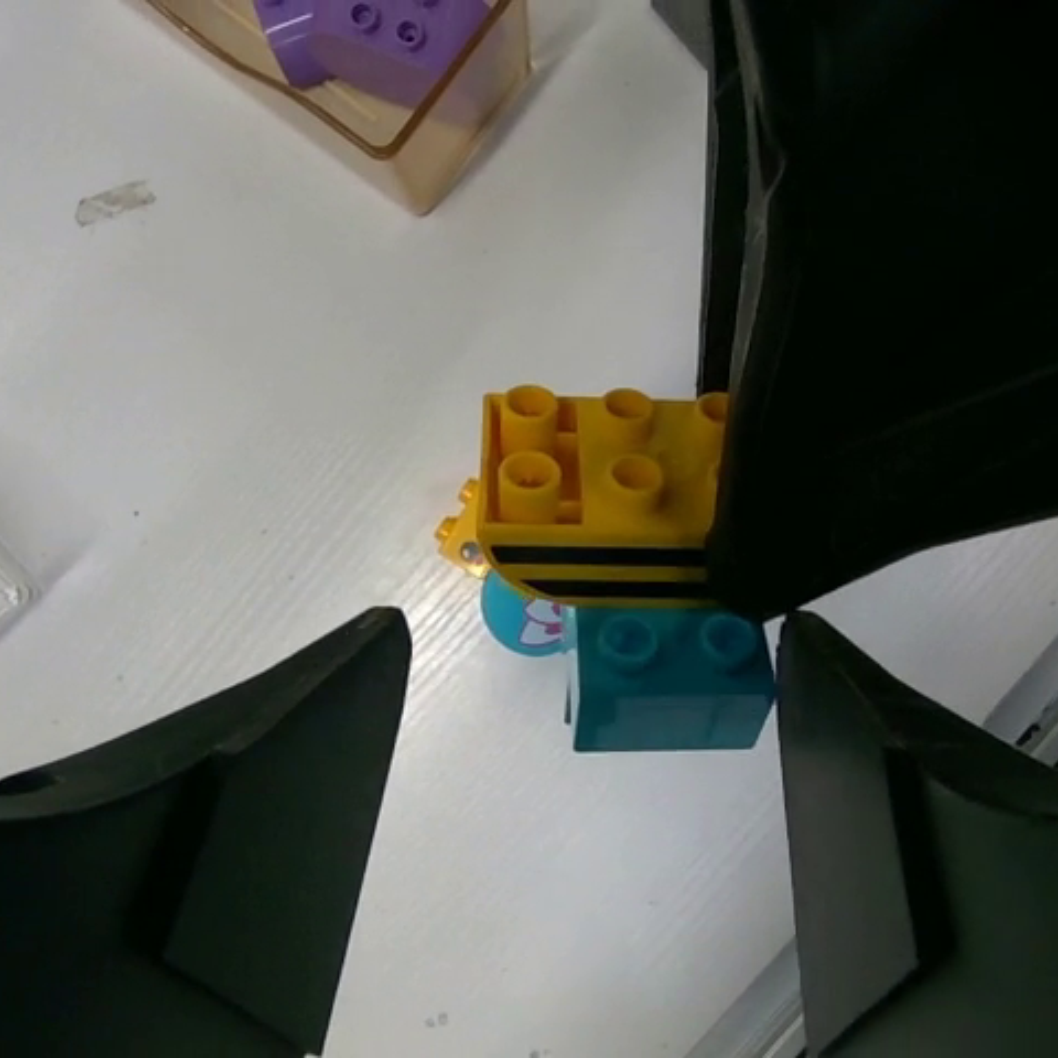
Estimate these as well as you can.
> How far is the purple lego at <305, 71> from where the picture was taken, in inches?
Its depth is about 12.5 inches.
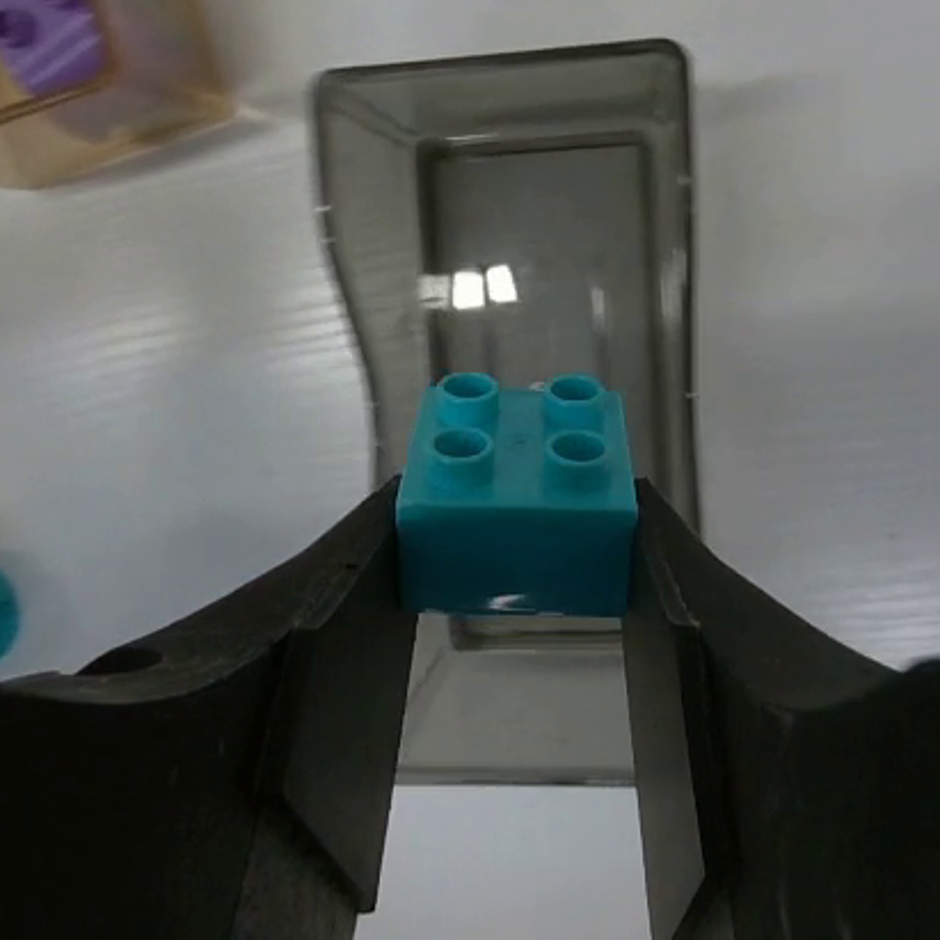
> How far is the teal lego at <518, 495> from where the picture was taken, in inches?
Its depth is about 4.8 inches.
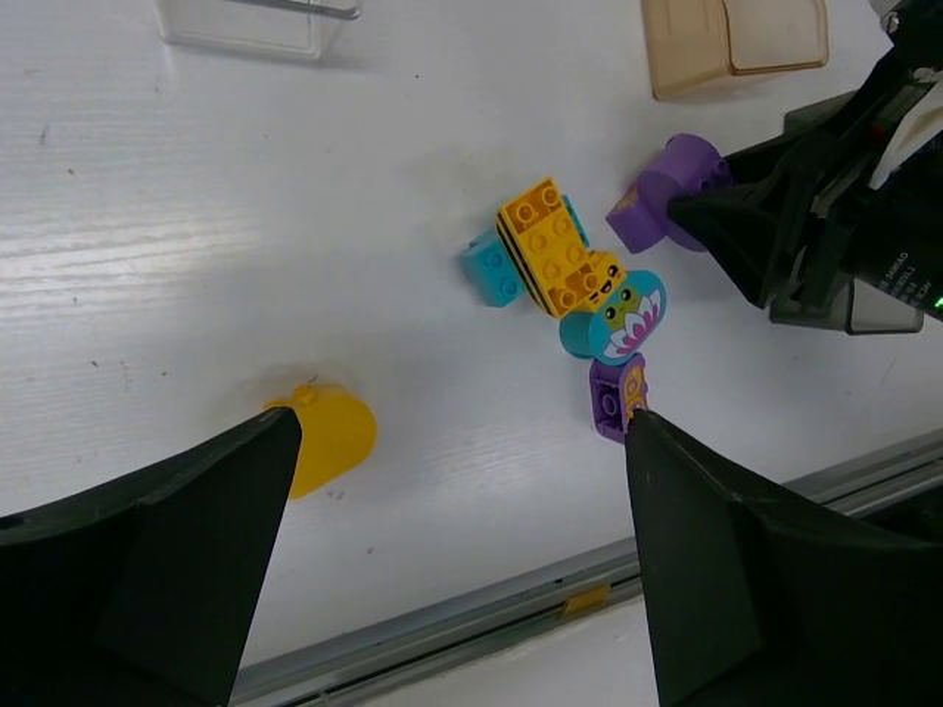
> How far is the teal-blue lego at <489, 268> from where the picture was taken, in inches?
Its depth is about 11.5 inches.
